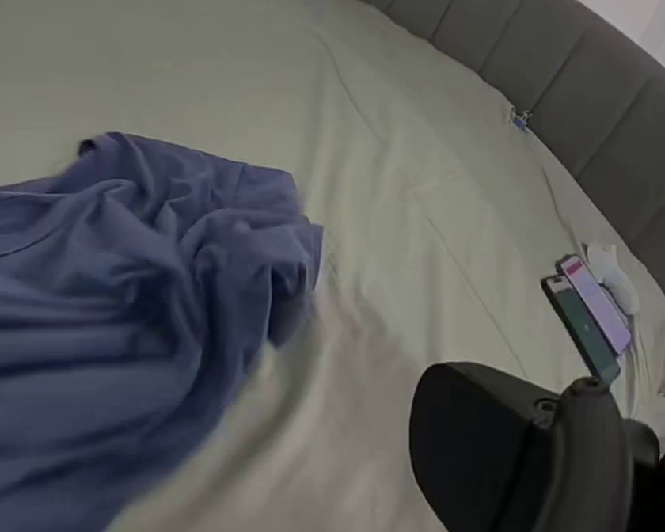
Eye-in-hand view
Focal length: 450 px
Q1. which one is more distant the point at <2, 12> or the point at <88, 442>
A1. Of the point at <2, 12> and the point at <88, 442>, the camera is farther from the point at <2, 12>.

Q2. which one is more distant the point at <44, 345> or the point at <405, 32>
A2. Of the point at <44, 345> and the point at <405, 32>, the camera is farther from the point at <405, 32>.

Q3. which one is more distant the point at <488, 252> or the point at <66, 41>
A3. Of the point at <488, 252> and the point at <66, 41>, the camera is farther from the point at <488, 252>.

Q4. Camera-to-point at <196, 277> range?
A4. Relative to the camera, the point at <196, 277> sits at a depth of 29.5cm.

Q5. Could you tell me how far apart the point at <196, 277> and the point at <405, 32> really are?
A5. The Euclidean distance from the point at <196, 277> to the point at <405, 32> measures 104.5cm.

